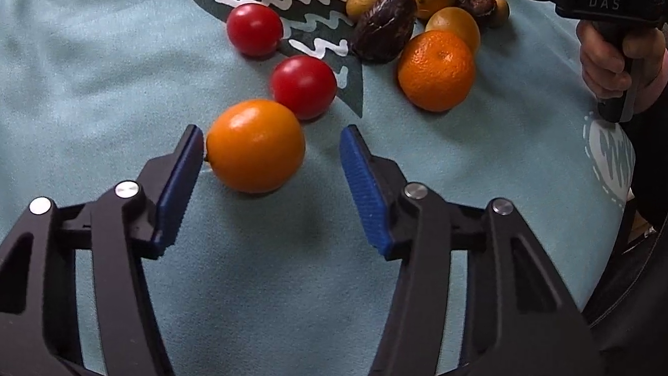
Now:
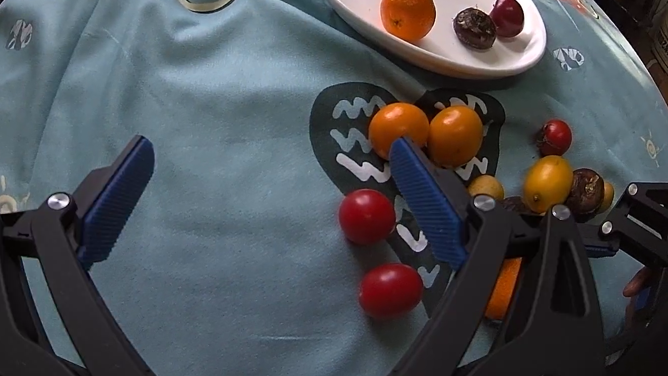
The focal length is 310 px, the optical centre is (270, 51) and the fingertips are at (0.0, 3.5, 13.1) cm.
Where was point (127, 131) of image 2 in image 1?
[25, 28]
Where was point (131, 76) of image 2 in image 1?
out of view
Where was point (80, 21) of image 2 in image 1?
out of view
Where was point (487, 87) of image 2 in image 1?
out of view
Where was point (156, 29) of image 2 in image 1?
out of view
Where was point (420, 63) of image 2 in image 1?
out of view
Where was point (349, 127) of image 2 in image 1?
out of view
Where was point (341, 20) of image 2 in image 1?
out of view
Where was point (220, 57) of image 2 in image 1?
out of view
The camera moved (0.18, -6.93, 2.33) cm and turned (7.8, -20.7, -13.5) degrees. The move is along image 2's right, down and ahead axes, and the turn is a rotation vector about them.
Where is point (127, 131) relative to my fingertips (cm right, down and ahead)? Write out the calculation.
Same point in image 1: (25, 28)
Lens distortion: too large to triangulate
Estimated depth ≈ 17.6 cm
Right of the camera ≈ -9.0 cm
Down from the camera ≈ 5.1 cm
Offset = (right, down, depth) - fingertips = (-9.0, 5.1, 17.6) - (0.0, 3.5, 13.1) = (-9.0, 1.6, 4.5) cm
If I closed now, would that point be between the fingertips? no
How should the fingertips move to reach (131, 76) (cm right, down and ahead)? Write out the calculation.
Same point in image 1: out of view, so can't triangulate
Estimated depth ≈ 20.0 cm
Right of the camera ≈ -9.7 cm
Down from the camera ≈ 1.8 cm
Offset = (right, down, depth) - fingertips = (-9.7, 1.8, 20.0) - (0.0, 3.5, 13.1) = (-9.7, -1.7, 6.9) cm
If I closed now, would that point be between the fingertips? no
